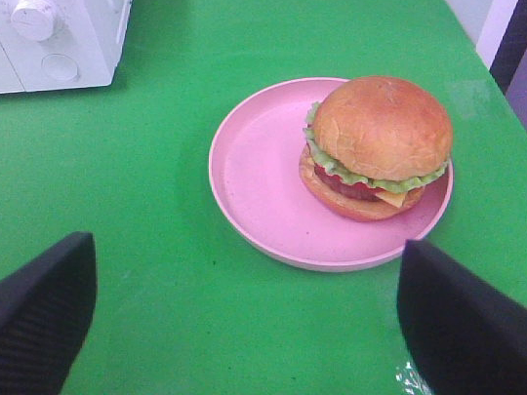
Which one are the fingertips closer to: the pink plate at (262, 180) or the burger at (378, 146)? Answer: the burger
